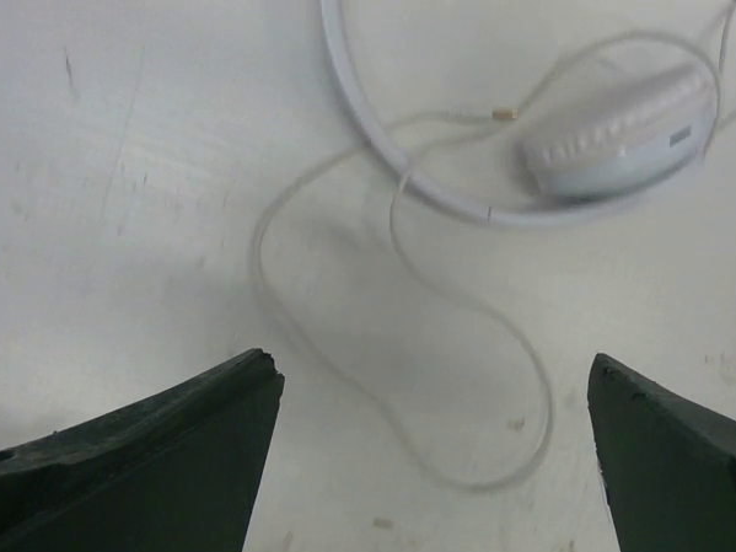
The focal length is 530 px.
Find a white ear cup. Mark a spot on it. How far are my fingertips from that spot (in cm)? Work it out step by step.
Where the fingertips would meet: at (428, 362), depth ≈ 14.9 cm
White ear cup: at (624, 135), depth ≈ 22.1 cm
Ahead = object depth - fingertip depth = 22.1 - 14.9 = 7.2 cm
Right of the fingertips ≈ 7.9 cm
Down from the fingertips ≈ -8.6 cm
Straight-line distance = sqrt(ahead^2 + right^2 + down^2) = sqrt(7.2^2 + 7.9^2 + (-8.6)^2) = 13.7 cm
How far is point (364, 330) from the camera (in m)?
0.27
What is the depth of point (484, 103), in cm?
27.3
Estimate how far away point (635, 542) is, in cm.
10.8
